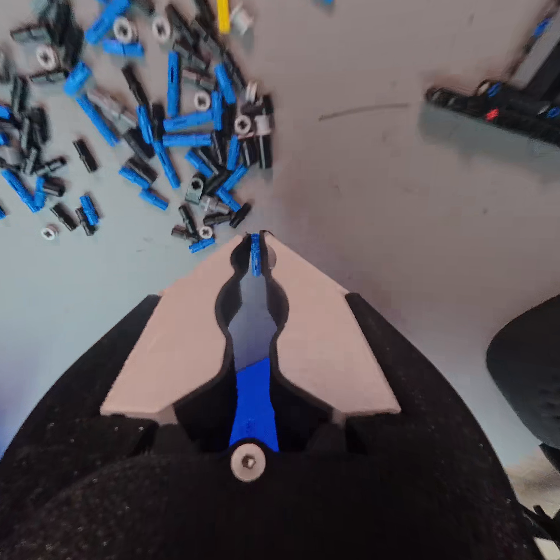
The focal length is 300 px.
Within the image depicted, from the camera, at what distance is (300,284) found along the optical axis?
4.03 inches

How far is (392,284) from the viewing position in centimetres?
20.7

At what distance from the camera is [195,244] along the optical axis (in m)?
0.175

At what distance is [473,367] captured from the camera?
0.257 meters

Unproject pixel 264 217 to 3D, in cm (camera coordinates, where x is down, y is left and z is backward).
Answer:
(-3.7, 0.9, -17.4)

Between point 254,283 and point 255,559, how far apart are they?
16.1cm

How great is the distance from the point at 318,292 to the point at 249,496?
0.061m

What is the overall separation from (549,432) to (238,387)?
265mm

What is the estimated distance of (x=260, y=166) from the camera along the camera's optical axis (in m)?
0.153

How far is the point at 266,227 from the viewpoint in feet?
0.584

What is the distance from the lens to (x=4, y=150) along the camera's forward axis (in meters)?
0.138

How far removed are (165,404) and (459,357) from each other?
250mm

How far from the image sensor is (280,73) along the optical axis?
5.34 inches

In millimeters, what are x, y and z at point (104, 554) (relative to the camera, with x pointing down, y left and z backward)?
(38, 24, -42)

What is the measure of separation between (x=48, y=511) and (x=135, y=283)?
162 mm

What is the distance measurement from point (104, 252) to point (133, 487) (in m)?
0.163

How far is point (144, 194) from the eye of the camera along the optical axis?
15.6 centimetres

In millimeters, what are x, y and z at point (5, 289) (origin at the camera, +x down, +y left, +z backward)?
(6, 181, -188)
